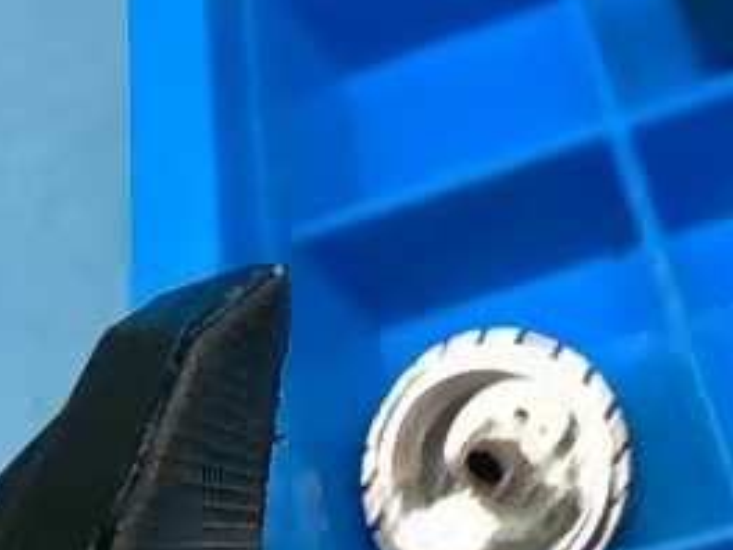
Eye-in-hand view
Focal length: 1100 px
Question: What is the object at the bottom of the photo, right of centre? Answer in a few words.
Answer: A notched metal wheel

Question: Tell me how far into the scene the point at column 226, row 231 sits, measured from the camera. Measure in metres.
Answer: 0.149 m

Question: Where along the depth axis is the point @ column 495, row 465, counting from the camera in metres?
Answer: 0.154 m

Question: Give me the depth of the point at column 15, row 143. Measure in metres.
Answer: 0.253 m

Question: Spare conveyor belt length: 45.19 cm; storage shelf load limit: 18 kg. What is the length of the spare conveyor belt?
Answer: The spare conveyor belt is 45.19 cm long.

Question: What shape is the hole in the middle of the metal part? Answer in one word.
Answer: Round

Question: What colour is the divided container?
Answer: The divided container is blue.

